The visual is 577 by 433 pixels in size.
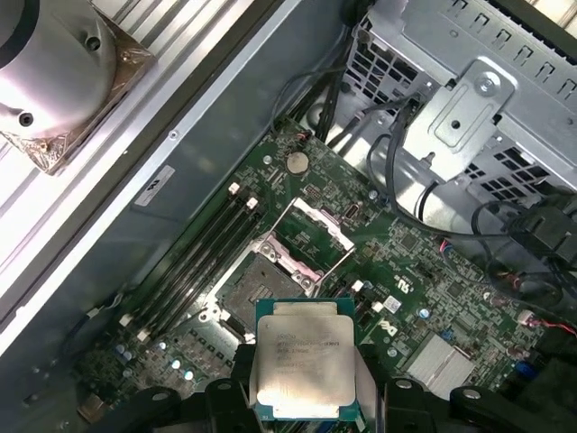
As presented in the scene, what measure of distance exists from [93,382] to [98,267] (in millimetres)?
145

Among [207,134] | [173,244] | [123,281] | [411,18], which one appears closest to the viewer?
[207,134]

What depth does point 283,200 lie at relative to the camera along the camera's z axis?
32.6cm

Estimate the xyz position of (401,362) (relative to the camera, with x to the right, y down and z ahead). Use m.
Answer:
(0.101, 0.124, 0.313)

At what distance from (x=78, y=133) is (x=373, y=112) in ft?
0.943

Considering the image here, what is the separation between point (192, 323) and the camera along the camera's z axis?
31.8 centimetres

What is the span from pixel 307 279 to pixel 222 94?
18.0cm

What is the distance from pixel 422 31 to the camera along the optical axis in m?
0.250

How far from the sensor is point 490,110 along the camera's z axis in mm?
245

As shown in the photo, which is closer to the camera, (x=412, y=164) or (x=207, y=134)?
(x=207, y=134)

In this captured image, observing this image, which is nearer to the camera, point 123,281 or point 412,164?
point 123,281

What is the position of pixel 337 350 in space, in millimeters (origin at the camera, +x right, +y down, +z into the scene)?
(22, 56, 154)

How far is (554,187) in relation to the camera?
0.255 meters

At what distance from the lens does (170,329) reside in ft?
1.044

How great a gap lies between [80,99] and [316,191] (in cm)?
23.3

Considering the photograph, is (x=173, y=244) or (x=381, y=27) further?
(x=173, y=244)

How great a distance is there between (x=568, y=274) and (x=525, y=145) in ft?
0.318

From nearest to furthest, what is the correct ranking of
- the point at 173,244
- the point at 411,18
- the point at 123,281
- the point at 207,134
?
the point at 207,134 → the point at 411,18 → the point at 123,281 → the point at 173,244

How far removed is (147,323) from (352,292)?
7.10 inches

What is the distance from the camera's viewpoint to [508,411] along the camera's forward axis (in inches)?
3.75

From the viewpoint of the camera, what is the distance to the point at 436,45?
0.250 m

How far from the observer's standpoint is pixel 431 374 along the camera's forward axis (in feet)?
0.997

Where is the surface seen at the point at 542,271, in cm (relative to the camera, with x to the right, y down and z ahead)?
(22.1, 4.4, 30.6)
